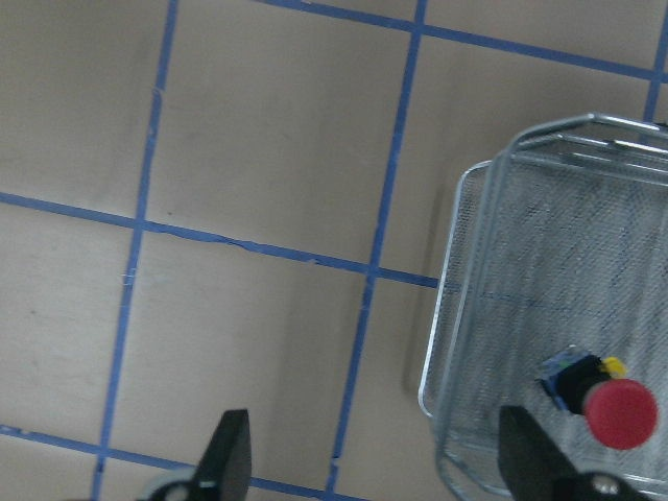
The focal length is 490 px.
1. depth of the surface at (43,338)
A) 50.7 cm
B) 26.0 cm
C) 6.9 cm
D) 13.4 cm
A
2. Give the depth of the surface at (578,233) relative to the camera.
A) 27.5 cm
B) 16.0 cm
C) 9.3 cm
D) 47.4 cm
D
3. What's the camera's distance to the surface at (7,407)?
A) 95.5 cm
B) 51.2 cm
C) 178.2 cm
B
